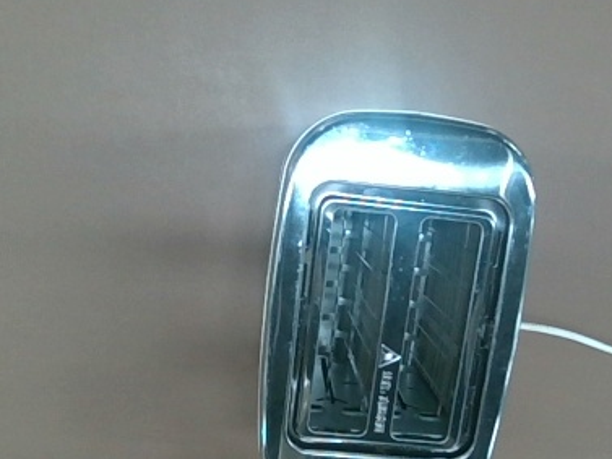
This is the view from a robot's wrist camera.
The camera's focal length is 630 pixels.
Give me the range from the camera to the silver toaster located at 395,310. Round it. 38cm
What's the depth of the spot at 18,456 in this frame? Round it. 56cm
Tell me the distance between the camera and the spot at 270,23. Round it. 53cm
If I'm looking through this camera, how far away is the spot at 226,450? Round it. 57cm
